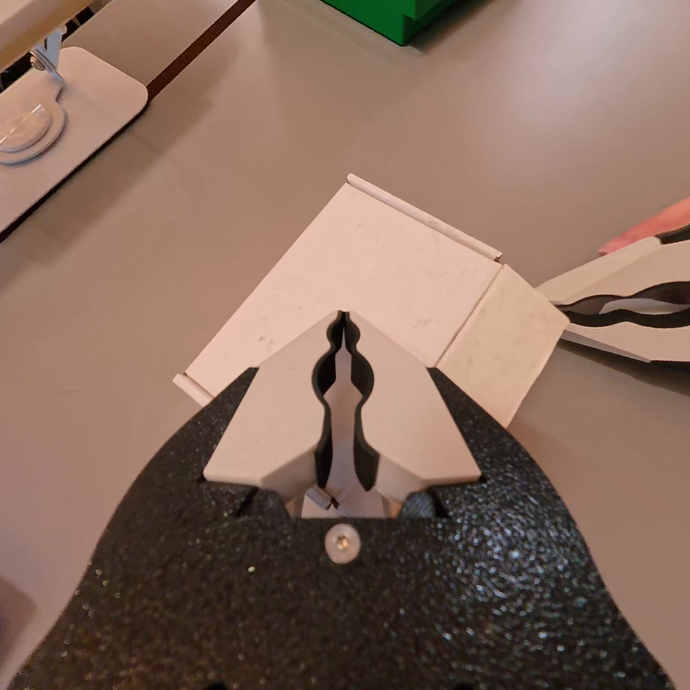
Which is at less depth: the spot at pixel (x=638, y=235) or the spot at pixel (x=410, y=160)? Answer: The spot at pixel (x=638, y=235)
Which is at less depth: the spot at pixel (x=242, y=673) or the spot at pixel (x=260, y=170)? Answer: The spot at pixel (x=242, y=673)
distance from camera to the spot at pixel (x=12, y=483)? Answer: 20.1cm
What's the spatial distance between the spot at pixel (x=400, y=181) and the spot at pixel (x=12, y=483)? Answer: 36.2cm
What's the straight distance from the spot at pixel (x=638, y=235) over to the spot at pixel (x=410, y=160)? Answer: 17.2cm
